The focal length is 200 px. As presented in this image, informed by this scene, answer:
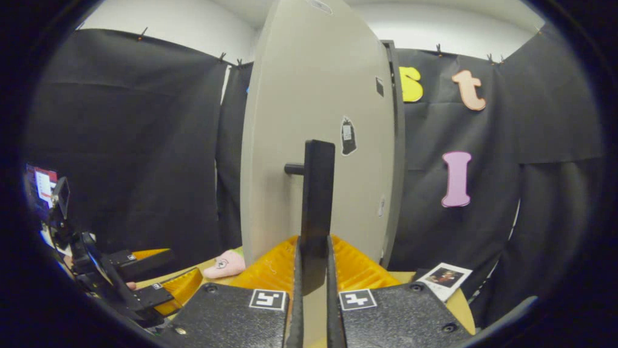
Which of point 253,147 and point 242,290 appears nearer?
point 242,290

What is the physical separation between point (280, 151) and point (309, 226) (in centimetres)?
5.9

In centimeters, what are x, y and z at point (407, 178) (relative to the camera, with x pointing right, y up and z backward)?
(40.6, -2.8, -73.6)

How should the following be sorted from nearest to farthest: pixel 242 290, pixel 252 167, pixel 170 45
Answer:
1. pixel 242 290
2. pixel 252 167
3. pixel 170 45

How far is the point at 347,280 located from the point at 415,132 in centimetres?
81.5

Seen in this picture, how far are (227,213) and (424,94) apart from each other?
3.900 ft

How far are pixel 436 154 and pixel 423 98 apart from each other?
291mm

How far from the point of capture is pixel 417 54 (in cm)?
69.6

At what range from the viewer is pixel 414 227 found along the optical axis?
0.713 m

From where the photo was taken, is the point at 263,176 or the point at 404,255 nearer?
the point at 263,176

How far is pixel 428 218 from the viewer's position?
687 millimetres

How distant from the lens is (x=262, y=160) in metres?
0.118

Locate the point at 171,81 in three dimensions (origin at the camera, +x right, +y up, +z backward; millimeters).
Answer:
(-725, 533, -718)

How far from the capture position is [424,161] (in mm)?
705

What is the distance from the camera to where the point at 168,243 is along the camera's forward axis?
0.708 metres

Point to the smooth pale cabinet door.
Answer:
(311, 91)

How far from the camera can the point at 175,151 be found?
2.574ft

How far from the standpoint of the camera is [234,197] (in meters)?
0.946
